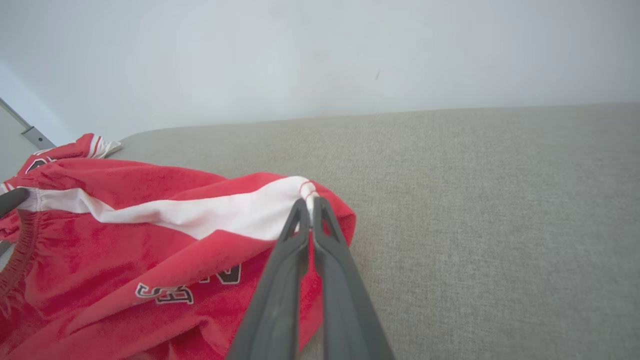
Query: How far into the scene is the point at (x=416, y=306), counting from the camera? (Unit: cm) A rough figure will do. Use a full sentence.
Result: The distance from the camera to the point at (x=416, y=306) is 16 centimeters.
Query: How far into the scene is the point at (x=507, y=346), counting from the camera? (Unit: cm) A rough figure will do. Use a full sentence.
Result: The distance from the camera to the point at (x=507, y=346) is 13 centimeters.
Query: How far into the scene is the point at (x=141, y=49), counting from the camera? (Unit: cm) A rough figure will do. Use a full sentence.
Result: The distance from the camera to the point at (x=141, y=49) is 54 centimeters.
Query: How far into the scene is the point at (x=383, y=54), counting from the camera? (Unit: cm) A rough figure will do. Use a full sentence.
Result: The distance from the camera to the point at (x=383, y=54) is 42 centimeters.
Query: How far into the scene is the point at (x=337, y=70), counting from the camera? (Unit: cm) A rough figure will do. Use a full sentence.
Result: The distance from the camera to the point at (x=337, y=70) is 46 centimeters.
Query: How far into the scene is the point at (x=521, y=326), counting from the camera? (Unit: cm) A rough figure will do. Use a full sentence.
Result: The distance from the camera to the point at (x=521, y=326) is 14 centimeters.
